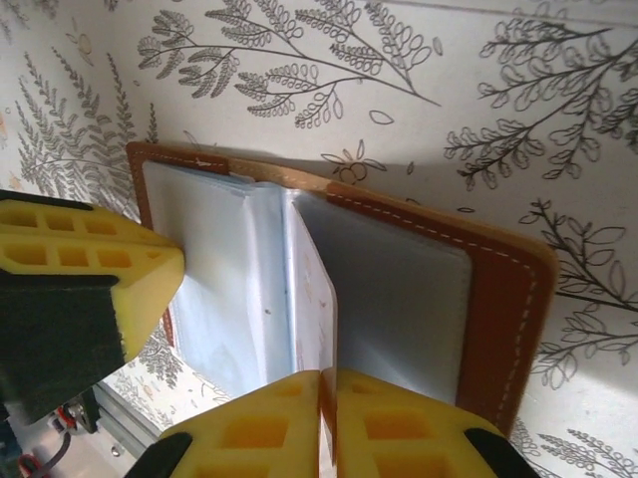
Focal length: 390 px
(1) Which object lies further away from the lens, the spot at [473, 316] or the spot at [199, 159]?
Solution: spot at [199, 159]
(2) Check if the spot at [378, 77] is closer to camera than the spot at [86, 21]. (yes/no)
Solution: yes
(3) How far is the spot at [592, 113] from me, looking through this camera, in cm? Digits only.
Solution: 7.2
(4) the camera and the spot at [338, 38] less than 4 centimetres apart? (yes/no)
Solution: no
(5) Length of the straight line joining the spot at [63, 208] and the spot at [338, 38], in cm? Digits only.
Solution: 11.0
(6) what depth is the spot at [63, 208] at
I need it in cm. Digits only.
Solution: 13.6
